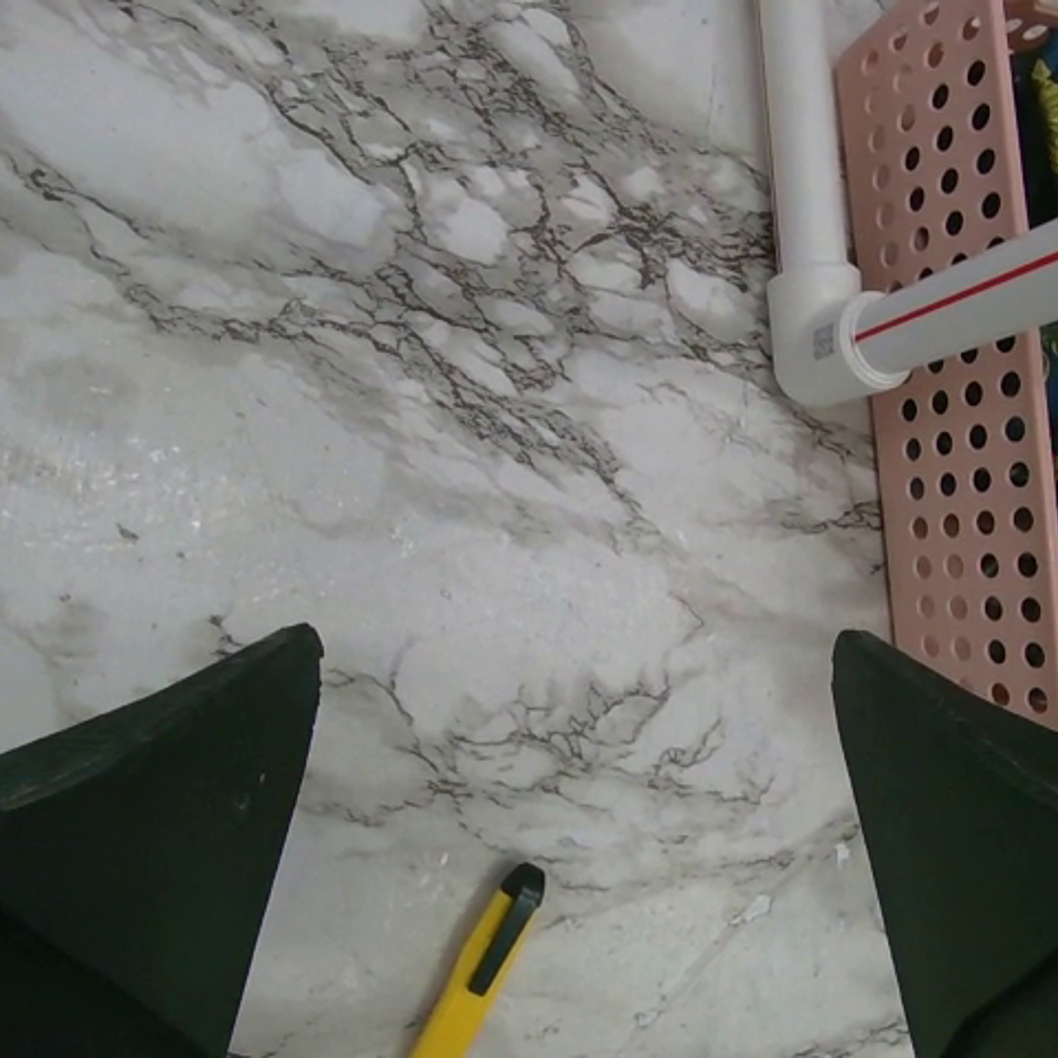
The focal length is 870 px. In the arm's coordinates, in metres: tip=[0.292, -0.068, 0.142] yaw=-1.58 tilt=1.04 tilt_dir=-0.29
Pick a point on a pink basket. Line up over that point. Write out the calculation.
Pink basket: at (922, 82)
Where the gripper would land: (411, 641)
Offset right in the image ≈ 0.161 m
Offset up in the image ≈ 0.193 m
Image right, in the arm's axes = (cos(yaw), sin(yaw)) = (cos(-1.58), sin(-1.58)) = (-0.009, -1.000)
Image up, in the arm's axes = (-sin(yaw), cos(yaw)) = (1.000, -0.009)
Move = offset right × image right + offset up × image up = 0.161 × (-0.009, -1.000) + 0.193 × (1.000, -0.009) = (0.192, -0.163) m
New position = tip + move = (0.292, -0.068) + (0.192, -0.163) = (0.484, -0.231) m
Distance to move = √(0.192² + (-0.163)²) = 0.252 m
Already lined up (within 0.02 m)? 0.252 ≥ 0.02, so no
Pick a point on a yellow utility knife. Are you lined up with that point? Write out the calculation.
Yellow utility knife: at (481, 968)
Where the gripper would land: (411, 641)
Offset right in the image ≈ 0.021 m
Offset up in the image ≈ -0.098 m
Image right, in the arm's axes = (cos(yaw), sin(yaw)) = (cos(-1.58), sin(-1.58)) = (-0.009, -1.000)
Image up, in the arm's axes = (-sin(yaw), cos(yaw)) = (1.000, -0.009)
Move = offset right × image right + offset up × image up = 0.021 × (-0.009, -1.000) + (-0.098) × (1.000, -0.009) = (-0.098, -0.020) m
New position = tip + move = (0.292, -0.068) + (-0.098, -0.020) = (0.194, -0.088) m
Distance to move = √((-0.098)² + (-0.020)²) = 0.100 m
Lined up (within 0.02 m)? 0.100 ≥ 0.02, so no
